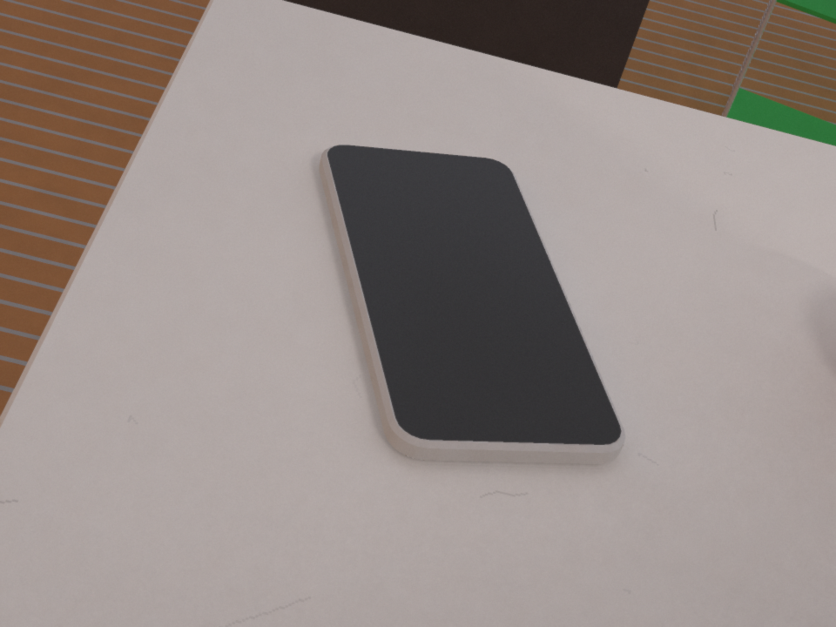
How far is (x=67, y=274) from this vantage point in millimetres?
1727

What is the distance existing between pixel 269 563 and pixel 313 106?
241 mm

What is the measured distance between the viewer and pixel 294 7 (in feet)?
2.053

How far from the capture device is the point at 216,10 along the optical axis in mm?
607

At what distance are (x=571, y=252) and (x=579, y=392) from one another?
0.299 feet

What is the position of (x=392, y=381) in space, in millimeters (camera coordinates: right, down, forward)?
(-8, 21, 431)

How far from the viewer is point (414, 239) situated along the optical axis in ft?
1.618

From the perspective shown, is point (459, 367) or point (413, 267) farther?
point (413, 267)

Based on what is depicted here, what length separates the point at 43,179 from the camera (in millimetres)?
1865

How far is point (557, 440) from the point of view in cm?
42.8

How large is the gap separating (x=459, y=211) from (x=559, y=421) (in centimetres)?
11.0

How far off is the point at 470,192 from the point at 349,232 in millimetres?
61

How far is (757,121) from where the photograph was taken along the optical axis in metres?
2.480

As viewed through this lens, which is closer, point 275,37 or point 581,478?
point 581,478

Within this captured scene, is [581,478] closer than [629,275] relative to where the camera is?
Yes

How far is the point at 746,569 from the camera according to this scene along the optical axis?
41.6 centimetres

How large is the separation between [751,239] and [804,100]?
2.159m

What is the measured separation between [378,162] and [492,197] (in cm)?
4.5

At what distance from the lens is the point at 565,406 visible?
44.2 cm

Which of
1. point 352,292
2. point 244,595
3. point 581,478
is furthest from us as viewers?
point 352,292

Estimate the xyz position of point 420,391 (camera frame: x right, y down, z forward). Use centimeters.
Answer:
(0.1, 2.4, 43.1)

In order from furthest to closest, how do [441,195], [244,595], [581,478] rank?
[441,195]
[581,478]
[244,595]

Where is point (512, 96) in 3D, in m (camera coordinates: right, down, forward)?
(0.041, -0.095, 0.610)
